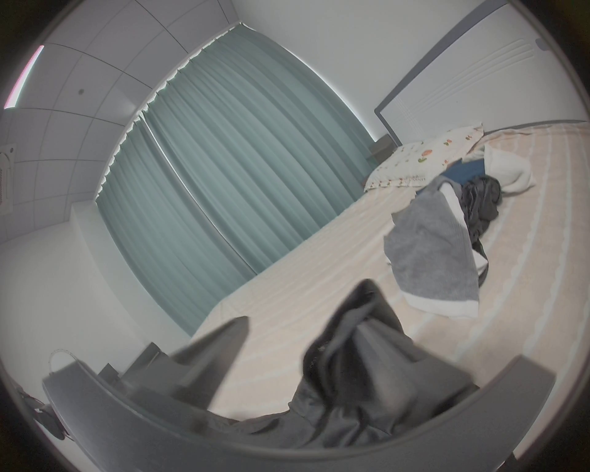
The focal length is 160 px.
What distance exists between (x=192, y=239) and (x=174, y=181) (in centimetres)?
66.1

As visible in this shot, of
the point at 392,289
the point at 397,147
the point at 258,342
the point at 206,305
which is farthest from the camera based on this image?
the point at 206,305

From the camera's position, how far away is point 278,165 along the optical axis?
135.3 centimetres

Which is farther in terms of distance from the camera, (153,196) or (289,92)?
(153,196)

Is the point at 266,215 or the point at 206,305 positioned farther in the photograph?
the point at 206,305

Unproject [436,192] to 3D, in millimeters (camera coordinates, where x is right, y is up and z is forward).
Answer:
(247, 75, 213)

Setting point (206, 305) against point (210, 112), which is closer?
point (210, 112)

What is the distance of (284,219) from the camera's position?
1469mm

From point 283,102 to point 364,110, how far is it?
0.735 metres

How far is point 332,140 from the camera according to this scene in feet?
4.273

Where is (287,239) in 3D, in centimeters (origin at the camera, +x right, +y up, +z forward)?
(-6.5, -3.5, 151.6)

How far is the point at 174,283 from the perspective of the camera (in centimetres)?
169.6

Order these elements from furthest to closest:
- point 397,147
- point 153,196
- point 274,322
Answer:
point 153,196, point 397,147, point 274,322

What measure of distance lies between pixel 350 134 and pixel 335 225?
0.993m

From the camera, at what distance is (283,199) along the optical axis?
56.14 inches

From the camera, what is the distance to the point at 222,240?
1.523 metres

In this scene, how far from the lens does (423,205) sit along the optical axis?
0.230m

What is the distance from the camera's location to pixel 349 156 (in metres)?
1.337

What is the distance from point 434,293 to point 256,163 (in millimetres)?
1491

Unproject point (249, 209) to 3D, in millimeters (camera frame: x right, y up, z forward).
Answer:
(-416, 250, 1454)

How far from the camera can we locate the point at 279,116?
1.245 m

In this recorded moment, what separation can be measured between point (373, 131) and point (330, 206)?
2.601 feet

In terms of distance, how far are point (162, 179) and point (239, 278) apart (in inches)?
55.34
